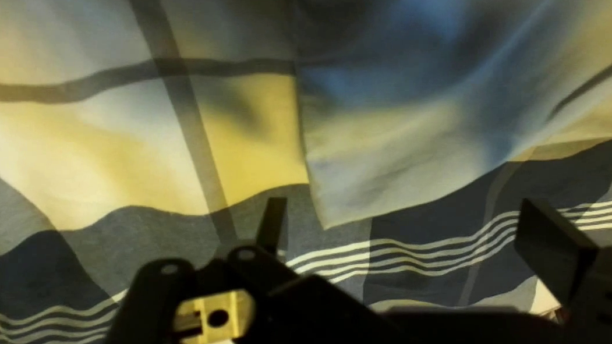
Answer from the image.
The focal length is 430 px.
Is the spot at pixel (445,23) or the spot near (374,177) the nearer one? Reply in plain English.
When the spot at pixel (445,23) and the spot near (374,177) are compared by distance to the camera, the closer is the spot at pixel (445,23).
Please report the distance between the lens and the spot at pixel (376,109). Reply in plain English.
In this image, the depth of the spot at pixel (376,109) is roughly 154 millimetres.
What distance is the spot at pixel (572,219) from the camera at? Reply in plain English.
The spot at pixel (572,219) has a depth from the camera of 278 millimetres.
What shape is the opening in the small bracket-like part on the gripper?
Round
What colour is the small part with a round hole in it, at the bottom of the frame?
It's yellow.
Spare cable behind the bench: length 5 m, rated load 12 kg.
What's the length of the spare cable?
5 m
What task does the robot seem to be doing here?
Handling or folding fabric
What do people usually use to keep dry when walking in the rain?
An umbrella or raincoat
